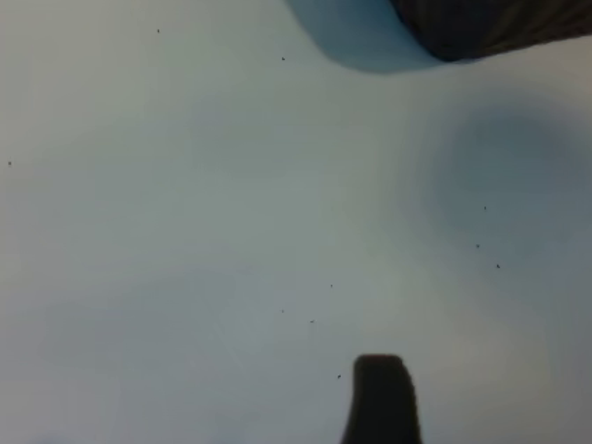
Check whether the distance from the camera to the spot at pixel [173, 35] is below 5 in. no
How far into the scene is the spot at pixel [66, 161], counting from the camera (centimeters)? approximately 23.0 cm
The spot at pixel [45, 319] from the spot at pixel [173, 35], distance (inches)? approximately 4.3 in
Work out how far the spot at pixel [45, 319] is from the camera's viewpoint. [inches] approximately 8.1 in
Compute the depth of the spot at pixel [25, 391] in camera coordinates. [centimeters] approximately 19.7 cm
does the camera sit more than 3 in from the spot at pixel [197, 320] yes
